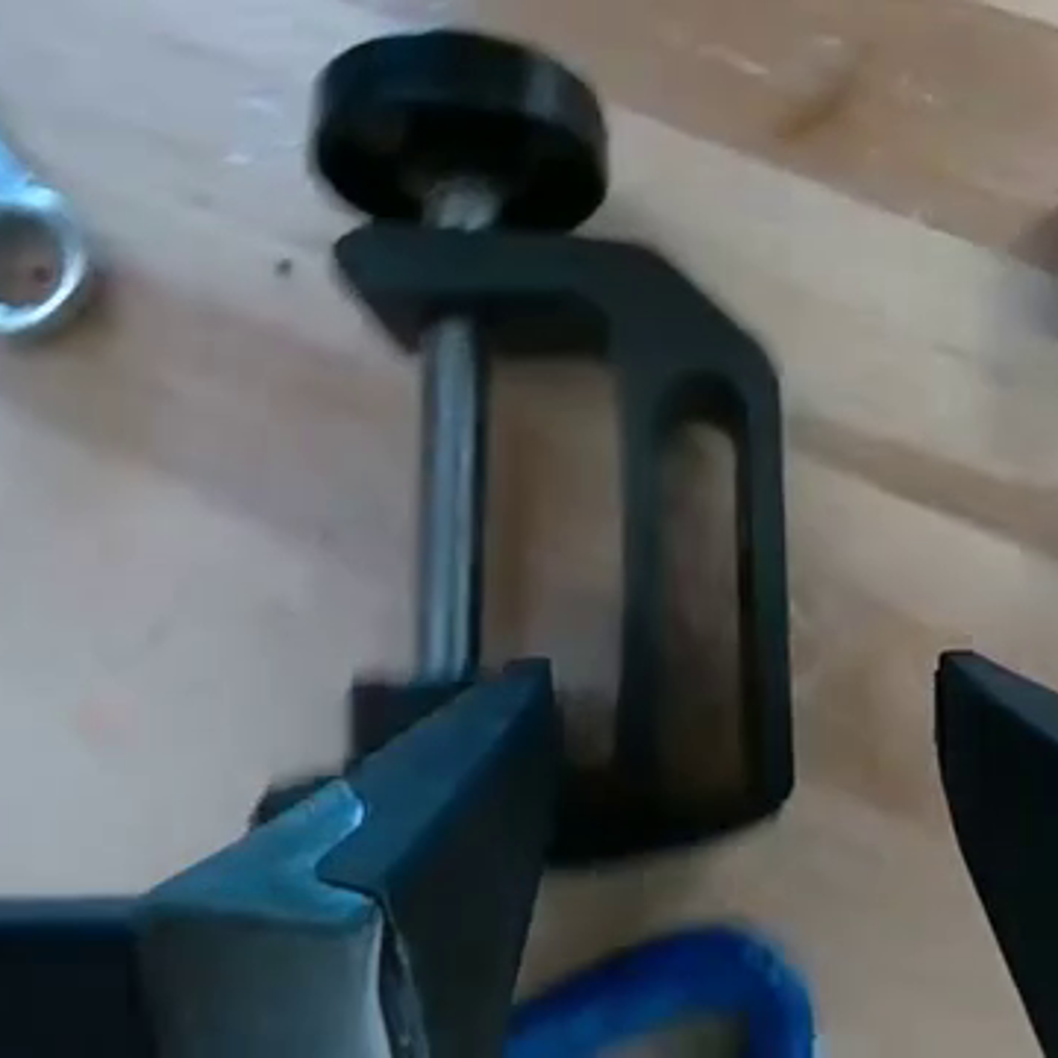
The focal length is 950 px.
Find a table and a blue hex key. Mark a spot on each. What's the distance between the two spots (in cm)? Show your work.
Table: at (54, 589), depth ≈ 14.2 cm
Blue hex key: at (645, 985), depth ≈ 12.4 cm
Difference in the image plane ≈ 10.3 cm
Depth difference = 14.2 - 12.4 = 1.8 cm
Distance = √(difference in the image plane² + depth difference²) = √(10.3² + 1.8²) = 10.5 cm
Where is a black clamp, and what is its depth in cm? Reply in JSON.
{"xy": [715, 324], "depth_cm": 11.7}
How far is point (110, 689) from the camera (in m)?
0.14
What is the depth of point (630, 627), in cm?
11.3
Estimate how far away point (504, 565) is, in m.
0.14
